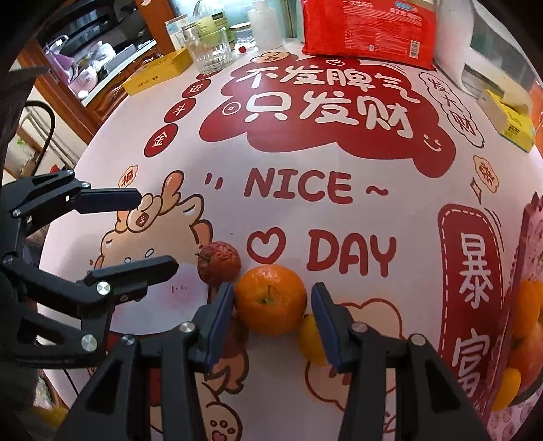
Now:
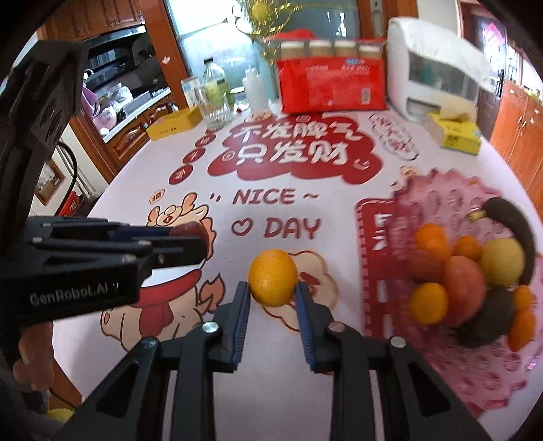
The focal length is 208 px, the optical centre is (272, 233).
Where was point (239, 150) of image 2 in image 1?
[248, 100]
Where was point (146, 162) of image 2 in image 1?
[120, 125]
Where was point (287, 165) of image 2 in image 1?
[330, 129]
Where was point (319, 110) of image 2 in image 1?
[355, 55]
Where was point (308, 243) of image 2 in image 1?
[381, 285]
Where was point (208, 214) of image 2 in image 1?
[203, 215]
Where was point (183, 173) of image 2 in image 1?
[163, 137]
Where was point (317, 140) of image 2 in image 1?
[364, 95]
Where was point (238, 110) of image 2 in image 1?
[241, 49]
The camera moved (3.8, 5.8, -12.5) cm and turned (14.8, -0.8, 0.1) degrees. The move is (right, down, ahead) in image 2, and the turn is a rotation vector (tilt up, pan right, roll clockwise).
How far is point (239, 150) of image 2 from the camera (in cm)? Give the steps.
Match in image 1: (248, 100)
Lens distortion: too large to triangulate
Estimated depth ≈ 39.9 cm
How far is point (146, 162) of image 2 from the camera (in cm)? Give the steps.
Match in image 1: (120, 125)
Lens distortion: too large to triangulate
Estimated depth ≈ 48.2 cm
